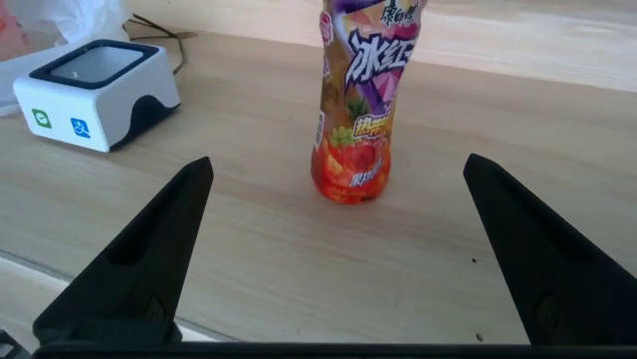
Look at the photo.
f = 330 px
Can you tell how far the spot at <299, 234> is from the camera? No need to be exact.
239 mm.
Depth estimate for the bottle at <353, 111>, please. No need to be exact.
206 mm.
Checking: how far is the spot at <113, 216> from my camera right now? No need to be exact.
251 mm.
